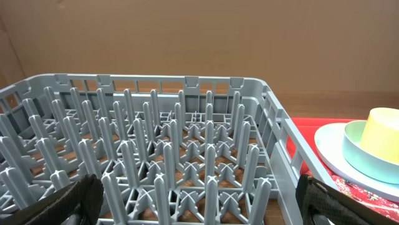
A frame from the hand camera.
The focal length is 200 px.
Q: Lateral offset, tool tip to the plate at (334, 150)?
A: right 235 mm
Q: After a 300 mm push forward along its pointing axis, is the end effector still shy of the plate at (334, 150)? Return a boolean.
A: false
